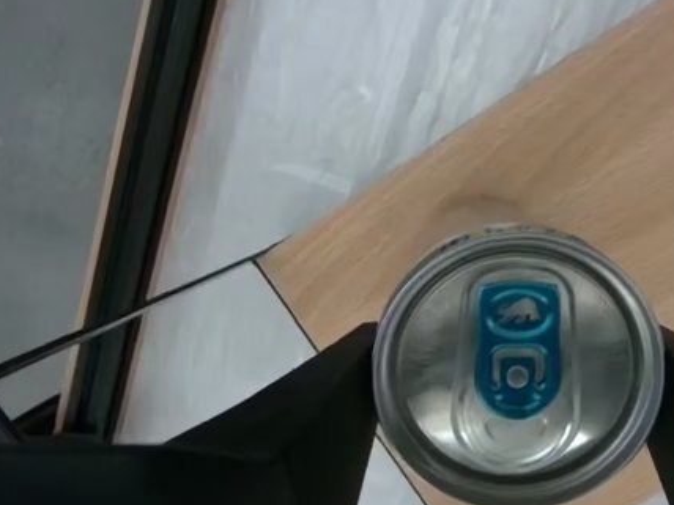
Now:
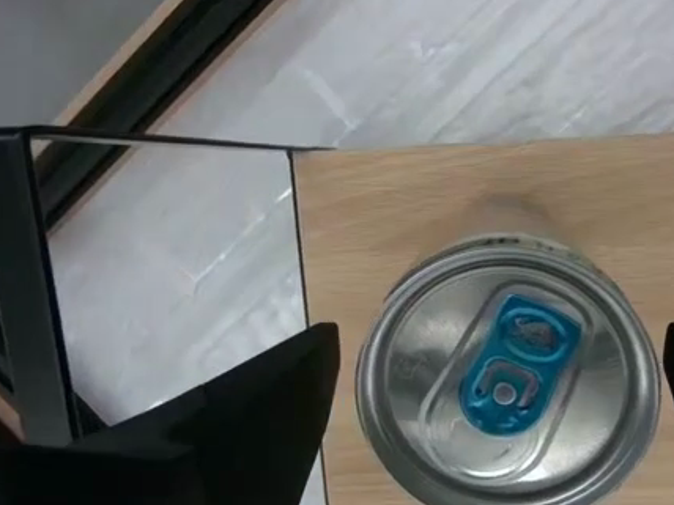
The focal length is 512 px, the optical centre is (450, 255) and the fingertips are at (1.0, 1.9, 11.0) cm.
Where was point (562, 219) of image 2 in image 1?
[509, 190]
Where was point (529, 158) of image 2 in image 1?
[450, 153]
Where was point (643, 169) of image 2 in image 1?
[552, 107]
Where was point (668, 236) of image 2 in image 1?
[611, 151]
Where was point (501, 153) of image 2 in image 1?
[424, 162]
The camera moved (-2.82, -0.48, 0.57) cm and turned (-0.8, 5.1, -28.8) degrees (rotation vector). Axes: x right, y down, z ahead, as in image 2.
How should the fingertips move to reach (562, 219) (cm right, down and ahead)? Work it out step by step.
Match in image 1: (509, 190)
Lens distortion: small
Corrected for the turn = (509, 190) rotated by (0.8, -5.1, 28.8) degrees = (491, 209)
Parallax in x = 491 - 562 = -71 px
Pixels from centre = 491 - 450 = 41 px
Depth = (focal length * move right - pixels from centre * move ahead) / parallax = (512 * (-2.82) - 41 * 0.57) / (-71) = (-1443.84 - 23.37) / (-71) = -1467.21 / (-71) = 20.7 cm
Right of the camera = (x - centre x) * depth / focal length = (562 - 450) * 20.7 / 512 = 4.5 cm
Down from the camera = (y - centre y) * depth / focal length = (219 - 255) * 20.7 / 512 = -1.5 cm
Offset = (right, down, depth) - fingertips = (4.5, -1.5, 20.7) - (1.0, 1.9, 11.0) = (3.5, -3.4, 9.7) cm
If I closed now, would that point be between the fingertips? no
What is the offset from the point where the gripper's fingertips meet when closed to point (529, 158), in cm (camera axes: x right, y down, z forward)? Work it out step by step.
Match in image 1: (450, 153)
Lens distortion: small
Corrected for the turn = (450, 153) rotated by (0.8, -5.1, 28.8) degrees = (457, 147)
Parallax in x = 457 - 529 = -72 px
Pixels from centre = 457 - 450 = 7 px
Depth = (focal length * move right - pixels from centre * move ahead) / parallax = (512 * (-2.82) - 7 * 0.57) / (-72) = (-1443.84 - 3.99) / (-72) = -1447.83 / (-72) = 20.1 cm
Right of the camera = (x - centre x) * depth / focal length = (529 - 450) * 20.1 / 512 = 3.1 cm
Down from the camera = (y - centre y) * depth / focal length = (158 - 255) * 20.1 / 512 = -3.8 cm
Offset = (right, down, depth) - fingertips = (3.1, -3.8, 20.1) - (1.0, 1.9, 11.0) = (2.1, -5.7, 9.1) cm
If I closed now, would that point be between the fingertips? no
